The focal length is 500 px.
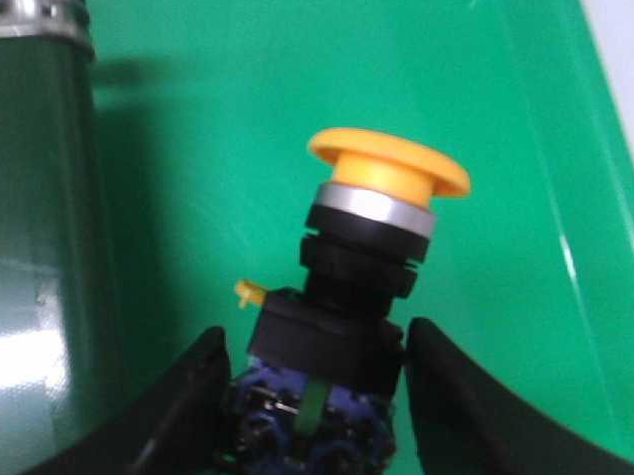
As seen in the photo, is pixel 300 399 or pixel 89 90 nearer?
pixel 300 399

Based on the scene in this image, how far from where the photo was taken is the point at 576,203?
237 mm

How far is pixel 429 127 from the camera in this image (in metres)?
0.243

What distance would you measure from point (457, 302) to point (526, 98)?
0.113m

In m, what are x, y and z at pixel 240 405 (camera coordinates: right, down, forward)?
(-0.012, 0.027, 0.080)

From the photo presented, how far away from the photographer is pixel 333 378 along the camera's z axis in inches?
3.89

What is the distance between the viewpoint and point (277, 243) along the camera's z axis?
215 millimetres

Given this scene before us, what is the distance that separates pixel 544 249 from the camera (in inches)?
9.60

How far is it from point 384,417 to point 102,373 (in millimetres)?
83

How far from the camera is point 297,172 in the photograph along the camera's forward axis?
223mm

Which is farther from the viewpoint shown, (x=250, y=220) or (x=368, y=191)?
(x=250, y=220)

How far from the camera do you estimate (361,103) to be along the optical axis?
0.237 m

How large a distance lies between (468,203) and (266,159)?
0.099 m

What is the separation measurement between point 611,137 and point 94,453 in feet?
0.762

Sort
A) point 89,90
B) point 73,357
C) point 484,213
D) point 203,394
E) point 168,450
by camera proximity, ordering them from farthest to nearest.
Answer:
point 484,213 → point 89,90 → point 73,357 → point 203,394 → point 168,450

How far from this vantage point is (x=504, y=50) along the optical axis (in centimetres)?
26.0

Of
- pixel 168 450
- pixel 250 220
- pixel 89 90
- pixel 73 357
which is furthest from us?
pixel 250 220

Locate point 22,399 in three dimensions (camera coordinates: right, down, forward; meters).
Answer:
(-0.072, 0.040, 0.123)

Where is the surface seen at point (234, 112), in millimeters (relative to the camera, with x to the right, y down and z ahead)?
(-37, -56, 222)

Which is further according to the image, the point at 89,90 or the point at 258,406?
the point at 89,90

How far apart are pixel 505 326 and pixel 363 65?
0.141 meters

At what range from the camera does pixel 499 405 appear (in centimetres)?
7.8

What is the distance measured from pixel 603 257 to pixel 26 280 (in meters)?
0.228
